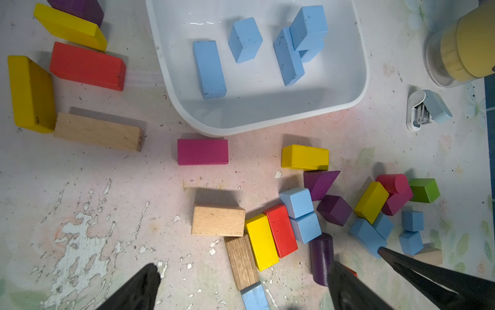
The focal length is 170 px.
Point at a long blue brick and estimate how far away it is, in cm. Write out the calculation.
Location: (287, 56)
Endpoints: (277, 59), (298, 53)
Span in pixels = √((298 - 277)² + (59 - 53)²) = 22 px
Actual span ≈ 3.0 cm
Distance = focal length · actual span / span in pixels = 170 · 3.0 / 22 = 23.2 cm
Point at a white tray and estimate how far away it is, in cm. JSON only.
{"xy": [260, 103], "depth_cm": 24.2}
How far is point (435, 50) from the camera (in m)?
0.335
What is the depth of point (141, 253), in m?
0.195
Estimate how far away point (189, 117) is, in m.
0.157
